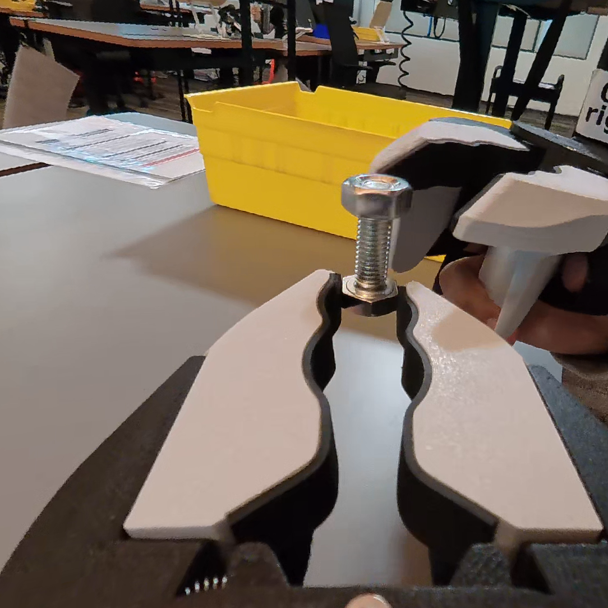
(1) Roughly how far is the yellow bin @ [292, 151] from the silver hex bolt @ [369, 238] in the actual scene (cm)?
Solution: 31.5 centimetres
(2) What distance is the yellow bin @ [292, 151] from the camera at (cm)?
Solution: 41.4 centimetres
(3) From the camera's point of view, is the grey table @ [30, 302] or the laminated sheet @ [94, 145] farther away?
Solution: the laminated sheet
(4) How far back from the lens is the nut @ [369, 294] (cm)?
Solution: 13.0 centimetres
